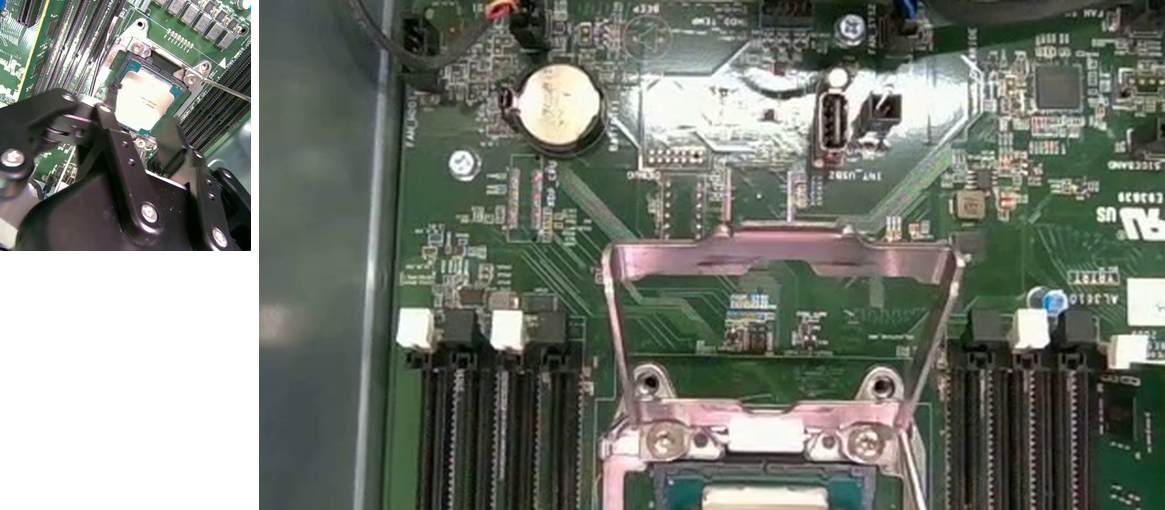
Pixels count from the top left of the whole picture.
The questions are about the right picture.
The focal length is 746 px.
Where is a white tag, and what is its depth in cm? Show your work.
Location: (1150, 302)
Edge pixels: (1153, 279), (1153, 326)
Size in pixels = 326 - 279 = 47 px
Real size ≈ 1.1 cm
Distance from the camera = focal length · real size / size in pixels = 746 · 1.1 / 47 = 17.5 cm
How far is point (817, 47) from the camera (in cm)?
18.5
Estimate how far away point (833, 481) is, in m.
0.172
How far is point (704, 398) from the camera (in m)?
0.177
